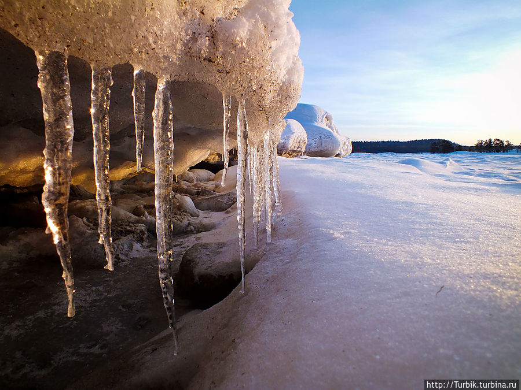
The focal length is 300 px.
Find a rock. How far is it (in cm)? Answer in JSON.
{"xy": [209, 272], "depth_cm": 52.5}
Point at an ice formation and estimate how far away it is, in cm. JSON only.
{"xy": [102, 155], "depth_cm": 38.0}
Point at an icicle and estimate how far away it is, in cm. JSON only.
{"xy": [164, 196], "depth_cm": 36.9}
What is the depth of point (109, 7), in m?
0.304
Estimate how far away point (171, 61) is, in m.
0.365
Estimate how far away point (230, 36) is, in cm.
36.9
